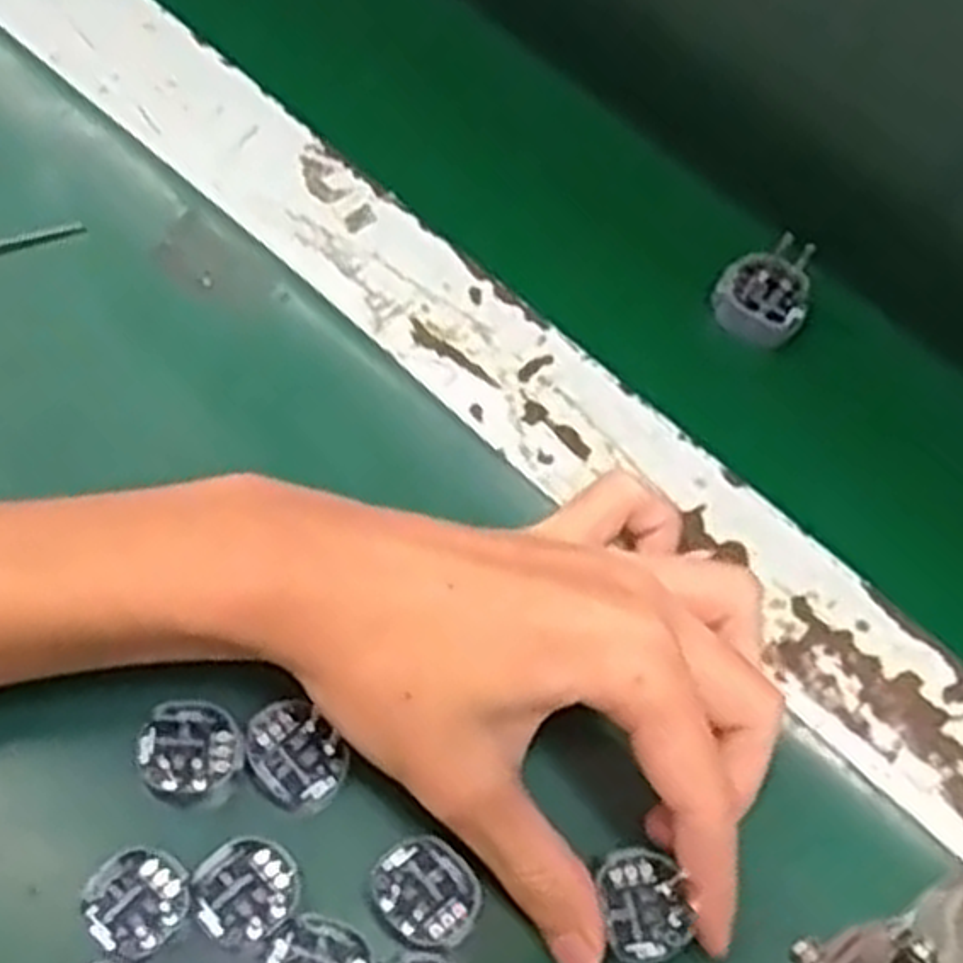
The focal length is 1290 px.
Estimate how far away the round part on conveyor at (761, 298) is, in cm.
41.5
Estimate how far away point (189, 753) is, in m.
0.341
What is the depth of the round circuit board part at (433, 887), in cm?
33.1
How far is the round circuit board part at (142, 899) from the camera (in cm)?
32.6
